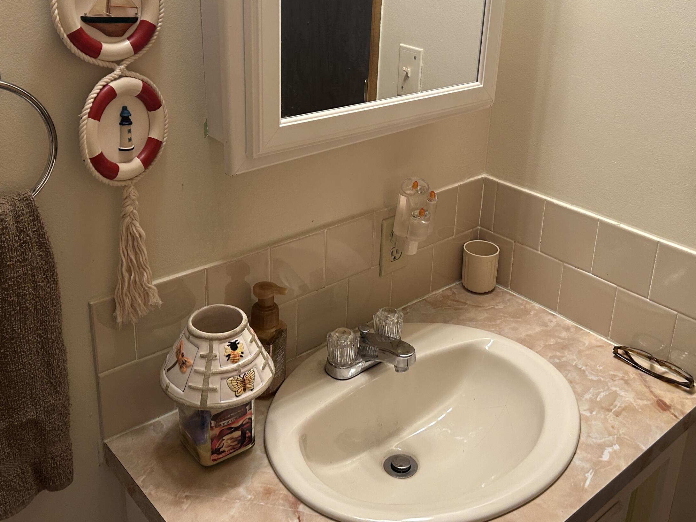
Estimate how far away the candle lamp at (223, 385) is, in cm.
96.9
